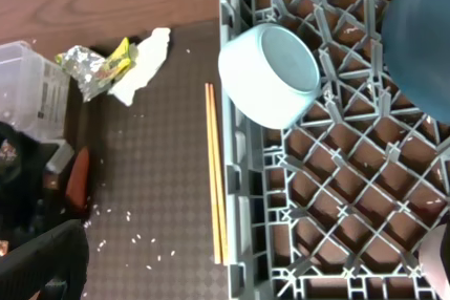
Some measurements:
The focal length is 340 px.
[request] Along the approach direction, how far is the white bowl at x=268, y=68 past the fingertips?
[reply] About 249 mm
